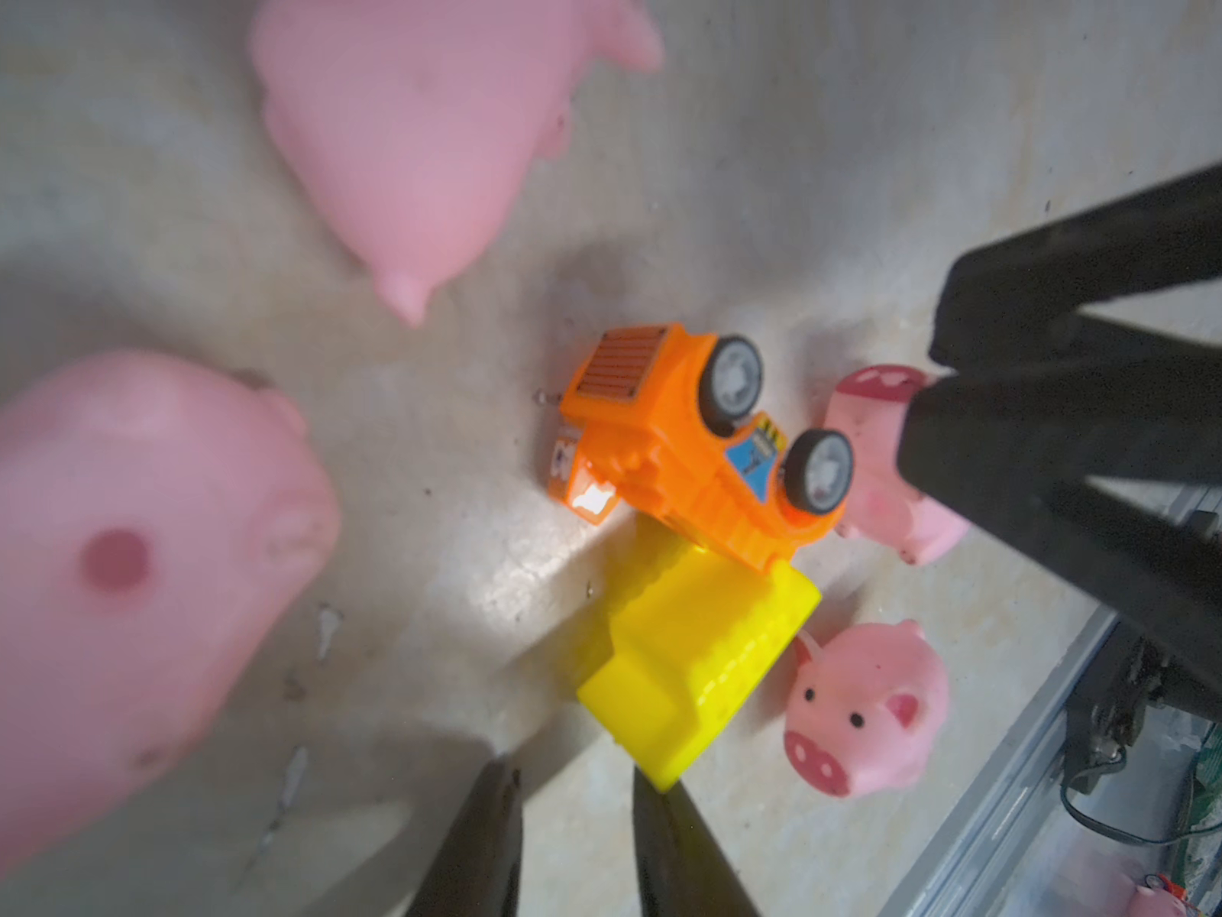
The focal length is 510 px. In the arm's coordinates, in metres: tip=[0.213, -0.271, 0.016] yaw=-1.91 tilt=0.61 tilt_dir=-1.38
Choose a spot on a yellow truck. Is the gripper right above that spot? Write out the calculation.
Yellow truck: at (691, 666)
Going straight down, the gripper lands at: (549, 757)
Gap right in the picture ≈ 0.010 m
Gap up in the picture ≈ 0.027 m
Picture right, in the arm's axes = (cos(yaw), sin(yaw)) = (cos(-1.91), sin(-1.91)) = (-0.333, -0.943)
Picture up, in the arm's axes = (-sin(yaw), cos(yaw)) = (0.943, -0.333)
Move = gap right × picture right + gap up × picture up = 0.010 × (-0.333, -0.943) + 0.027 × (0.943, -0.333) = (0.022, -0.018) m
Goal = tip + move = (0.213, -0.271) + (0.022, -0.018) = (0.235, -0.289) m
Length of the move = √(0.022² + (-0.018)²) = 0.028 m
Lined up (within 0.02 m)? 0.028 ≥ 0.02, so no
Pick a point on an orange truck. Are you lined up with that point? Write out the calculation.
Orange truck: at (683, 445)
Going straight down, the gripper lands at: (549, 757)
Gap right in the picture ≈ 0.004 m
Gap up in the picture ≈ 0.058 m
Picture right, in the arm's axes = (cos(yaw), sin(yaw)) = (cos(-1.91), sin(-1.91)) = (-0.333, -0.943)
Picture up, in the arm's axes = (-sin(yaw), cos(yaw)) = (0.943, -0.333)
Move = gap right × picture right + gap up × picture up = 0.004 × (-0.333, -0.943) + 0.058 × (0.943, -0.333) = (0.053, -0.023) m
Goal = tip + move = (0.213, -0.271) + (0.053, -0.023) = (0.266, -0.294) m
Length of the move = √(0.053² + (-0.023)²) = 0.058 m
Lined up (within 0.02 m)? 0.058 ≥ 0.02, so no
